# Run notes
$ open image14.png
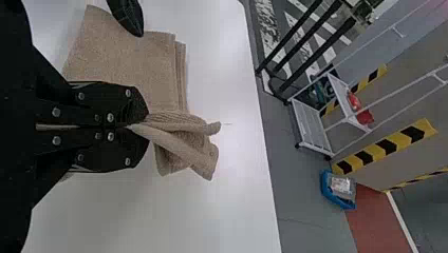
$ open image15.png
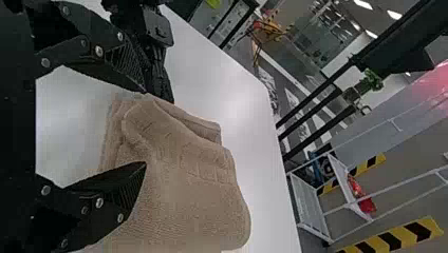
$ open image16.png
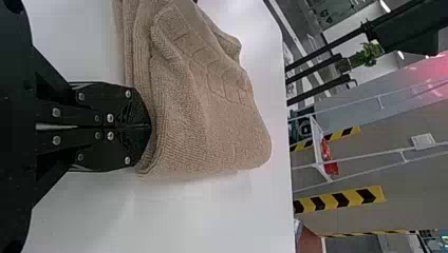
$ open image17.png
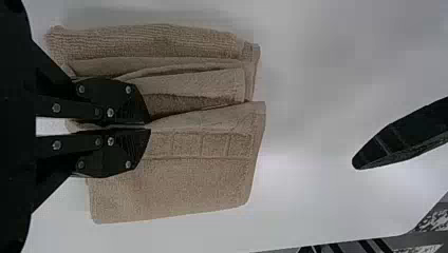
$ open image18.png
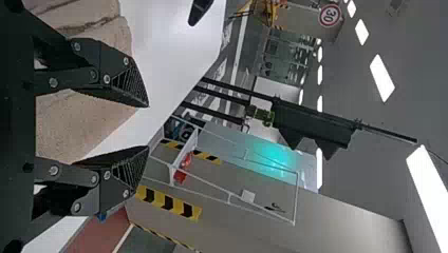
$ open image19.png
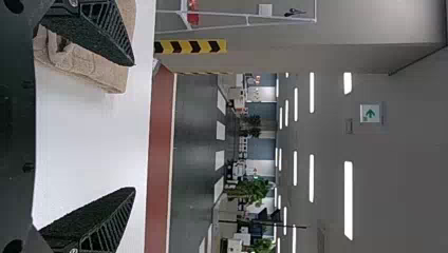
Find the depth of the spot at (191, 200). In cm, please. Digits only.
410.7
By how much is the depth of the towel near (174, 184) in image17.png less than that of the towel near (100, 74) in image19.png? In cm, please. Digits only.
8.3
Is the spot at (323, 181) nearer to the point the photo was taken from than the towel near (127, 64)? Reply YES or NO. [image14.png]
NO
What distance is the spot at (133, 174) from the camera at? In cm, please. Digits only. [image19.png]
52.3
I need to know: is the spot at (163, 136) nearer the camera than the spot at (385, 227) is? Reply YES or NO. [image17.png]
YES
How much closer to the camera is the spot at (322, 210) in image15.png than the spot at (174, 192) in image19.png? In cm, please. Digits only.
114.6
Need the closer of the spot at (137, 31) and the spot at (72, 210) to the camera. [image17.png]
spot at (137, 31)
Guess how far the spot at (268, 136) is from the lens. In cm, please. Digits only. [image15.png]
60.6
